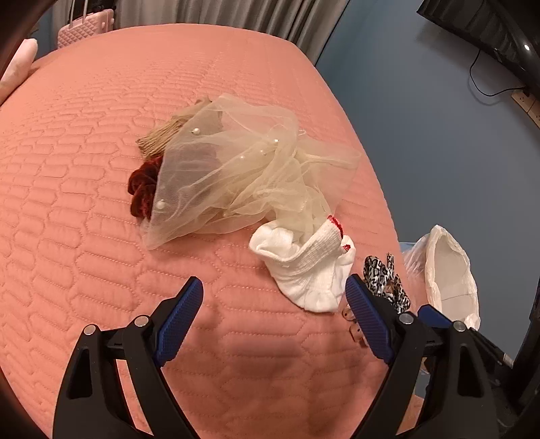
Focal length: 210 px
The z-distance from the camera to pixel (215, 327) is 13.1 cm.
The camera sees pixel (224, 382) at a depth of 11.1 cm.
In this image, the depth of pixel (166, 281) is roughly 13.5 cm.
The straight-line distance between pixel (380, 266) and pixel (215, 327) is 13.4 cm.
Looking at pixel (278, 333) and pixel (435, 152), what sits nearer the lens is pixel (278, 333).
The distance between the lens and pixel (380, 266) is 14.7 cm.
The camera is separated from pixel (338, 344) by 15.0 cm.
